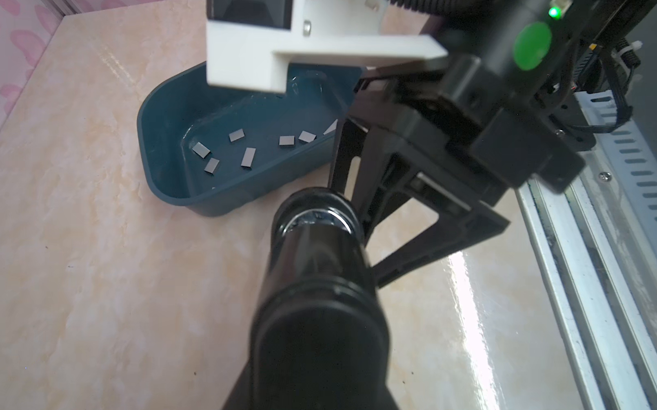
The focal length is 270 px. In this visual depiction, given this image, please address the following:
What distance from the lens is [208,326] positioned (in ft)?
0.87

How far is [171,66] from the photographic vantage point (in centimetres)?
41.1

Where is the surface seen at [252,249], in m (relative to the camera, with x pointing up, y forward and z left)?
(-0.045, 0.290, 0.083)

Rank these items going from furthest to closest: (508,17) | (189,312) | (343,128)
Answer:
(189,312), (343,128), (508,17)

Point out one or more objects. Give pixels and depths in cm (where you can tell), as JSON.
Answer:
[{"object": "teal bin", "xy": [164, 189], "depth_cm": 26.0}, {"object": "black stapler", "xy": [317, 274]}]

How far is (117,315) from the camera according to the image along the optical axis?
27.4 cm

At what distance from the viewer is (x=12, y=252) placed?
0.31 metres

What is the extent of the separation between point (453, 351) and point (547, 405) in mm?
71

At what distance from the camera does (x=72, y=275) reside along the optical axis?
29.4 cm

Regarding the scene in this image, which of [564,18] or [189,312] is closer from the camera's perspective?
[564,18]

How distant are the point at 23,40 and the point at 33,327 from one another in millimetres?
503

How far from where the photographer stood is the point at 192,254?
0.29 metres

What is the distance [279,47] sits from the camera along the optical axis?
9.7 centimetres

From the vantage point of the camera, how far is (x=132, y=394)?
9.69 inches

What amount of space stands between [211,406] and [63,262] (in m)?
0.24

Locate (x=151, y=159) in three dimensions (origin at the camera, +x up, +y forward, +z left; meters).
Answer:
(0.045, 0.271, 0.186)

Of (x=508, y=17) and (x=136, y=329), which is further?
(x=136, y=329)

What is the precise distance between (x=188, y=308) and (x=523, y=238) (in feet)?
1.10
